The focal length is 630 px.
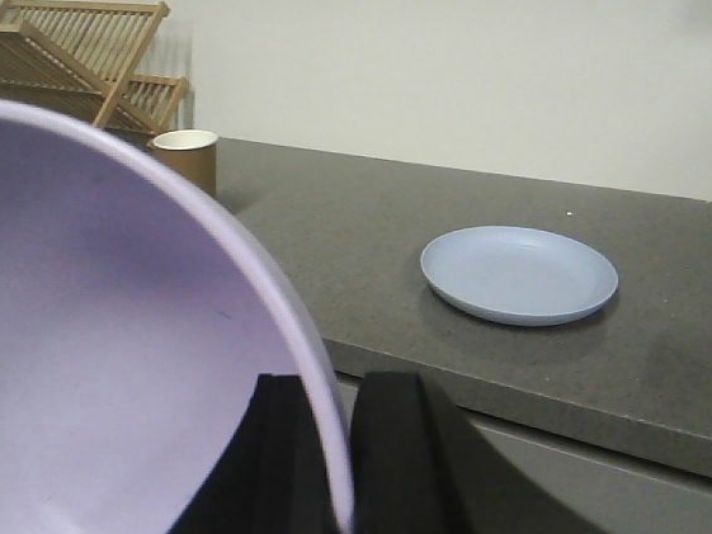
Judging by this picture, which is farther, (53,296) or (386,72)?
(386,72)

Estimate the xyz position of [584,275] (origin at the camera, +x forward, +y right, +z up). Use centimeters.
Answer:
(75.6, 27.0, -1.0)

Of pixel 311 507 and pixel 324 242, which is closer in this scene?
pixel 311 507

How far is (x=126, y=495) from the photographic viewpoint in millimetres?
160

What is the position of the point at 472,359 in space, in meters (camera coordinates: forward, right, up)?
(0.627, 0.115, -0.091)

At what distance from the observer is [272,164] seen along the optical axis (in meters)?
1.178

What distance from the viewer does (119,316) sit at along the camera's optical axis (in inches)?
6.17

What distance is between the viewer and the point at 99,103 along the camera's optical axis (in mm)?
1135

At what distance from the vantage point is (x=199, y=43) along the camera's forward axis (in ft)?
4.227

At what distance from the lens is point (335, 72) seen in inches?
47.20

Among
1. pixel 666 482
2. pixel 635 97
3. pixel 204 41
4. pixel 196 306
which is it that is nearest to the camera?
pixel 196 306

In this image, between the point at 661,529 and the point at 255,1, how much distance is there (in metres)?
1.077

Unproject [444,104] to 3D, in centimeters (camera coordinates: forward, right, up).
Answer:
(113.9, 16.0, 29.4)

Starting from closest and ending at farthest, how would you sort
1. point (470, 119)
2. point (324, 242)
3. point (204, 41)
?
point (324, 242), point (470, 119), point (204, 41)

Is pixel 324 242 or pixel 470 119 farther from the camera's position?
pixel 470 119

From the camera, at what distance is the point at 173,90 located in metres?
1.303

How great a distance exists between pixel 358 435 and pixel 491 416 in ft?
1.799

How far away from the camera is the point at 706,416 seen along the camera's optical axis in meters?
0.558

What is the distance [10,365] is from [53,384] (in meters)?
0.011

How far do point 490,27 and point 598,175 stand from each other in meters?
0.309

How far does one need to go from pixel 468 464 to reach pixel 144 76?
4.537ft

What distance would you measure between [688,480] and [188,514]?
586 millimetres

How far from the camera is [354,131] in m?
1.235
